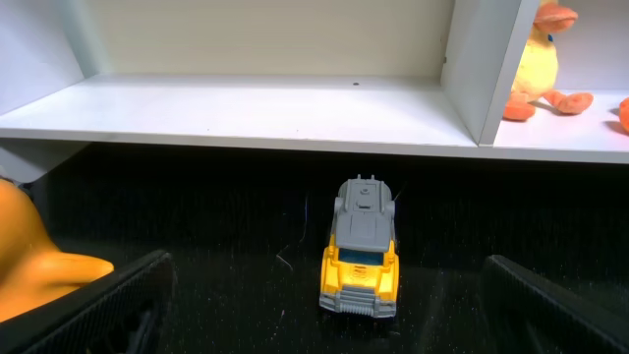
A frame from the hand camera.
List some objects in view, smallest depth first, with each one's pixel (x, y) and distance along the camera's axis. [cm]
- orange plastic object: [33, 272], 19.0 cm
- yellow toy truck: [360, 268], 22.9 cm
- white shelf: [599, 129], 29.2 cm
- orange plastic object: [624, 106], 29.2 cm
- yellow plush duck: [536, 77], 31.2 cm
- white shelf: [384, 115], 33.7 cm

